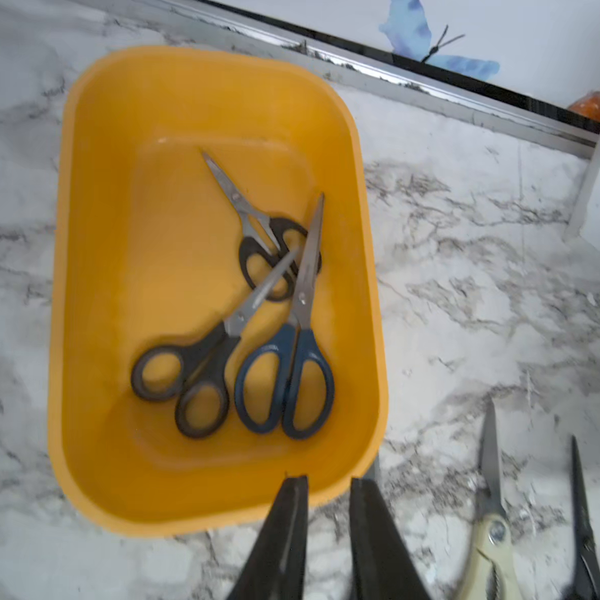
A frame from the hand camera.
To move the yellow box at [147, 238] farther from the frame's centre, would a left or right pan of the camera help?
Right.

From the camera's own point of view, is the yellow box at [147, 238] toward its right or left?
Left.

